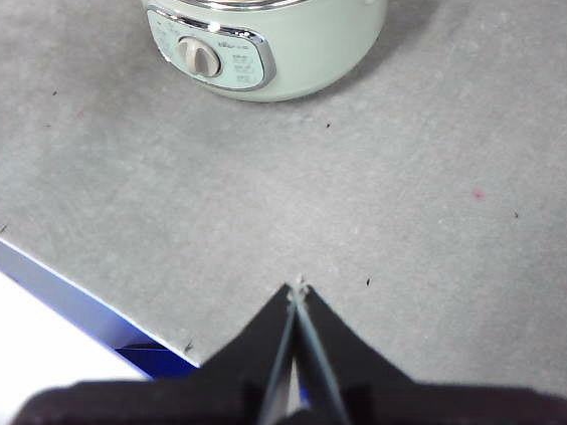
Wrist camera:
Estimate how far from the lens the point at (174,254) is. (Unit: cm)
~41.9 cm
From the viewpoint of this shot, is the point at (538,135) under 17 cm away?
no
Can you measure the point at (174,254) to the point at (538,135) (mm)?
~362 mm
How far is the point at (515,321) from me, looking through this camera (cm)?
~36.7 cm
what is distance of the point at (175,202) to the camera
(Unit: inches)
~17.3 in
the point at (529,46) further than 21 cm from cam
yes
